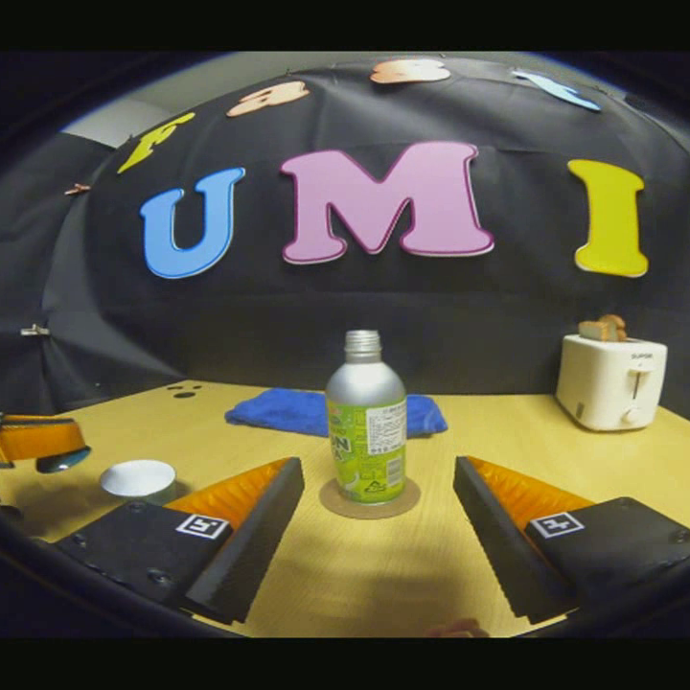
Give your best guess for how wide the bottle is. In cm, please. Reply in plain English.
The span of the bottle from edge to edge is 6.3cm.
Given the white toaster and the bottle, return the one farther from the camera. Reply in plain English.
Ranking the white toaster and the bottle by depth, the farther comes out as the white toaster.
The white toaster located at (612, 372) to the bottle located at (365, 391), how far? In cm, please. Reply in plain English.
The straight-line distance between the white toaster located at (612, 372) and the bottle located at (365, 391) is 36.1cm.
